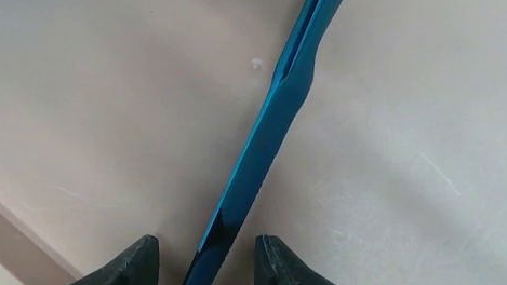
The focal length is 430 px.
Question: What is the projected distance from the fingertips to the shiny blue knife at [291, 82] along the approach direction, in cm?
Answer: I'd say 4.4 centimetres.

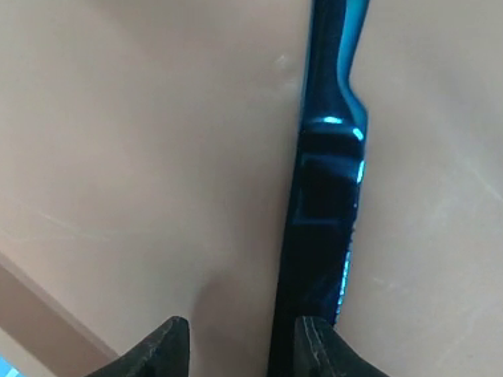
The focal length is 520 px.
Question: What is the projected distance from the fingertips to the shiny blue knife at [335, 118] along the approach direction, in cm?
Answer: I'd say 4.1 centimetres.

